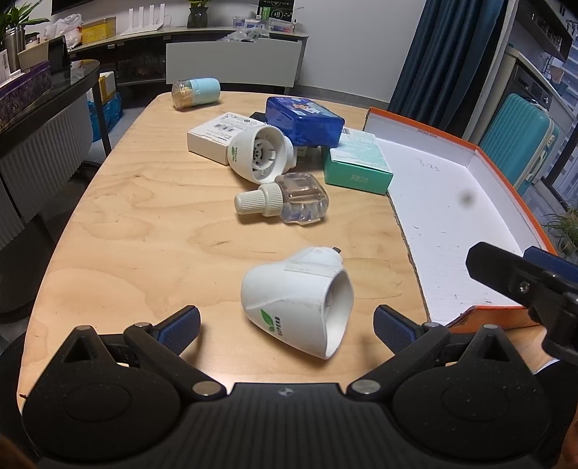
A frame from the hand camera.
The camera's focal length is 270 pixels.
> In the actual world, the white plug-in heater at (298, 305) is how far from the teal box at (356, 162)?
7.2 inches
> How far does the white plug-in heater at (298, 305) lie from the point of view of this shot?
4.8 inches
> So how far away from us is the teal box at (356, 162) in this picture?
10.0 inches
> How far away does the spot at (408, 174) sit from the point where this was shot?
12.4 inches
> Measure the straight-line distance from the spot at (408, 174) to the blue tin at (303, 120).
6.5 inches
> Please report the distance between the lens and the table at (145, 223).
7.9 inches
> Distance between the spot at (171, 178) and the toothpick holder at (195, 91) please
7.5 inches
> Find the real distance, not the image one, between the spot at (408, 40) and the table at (145, 223).
72.0 inches
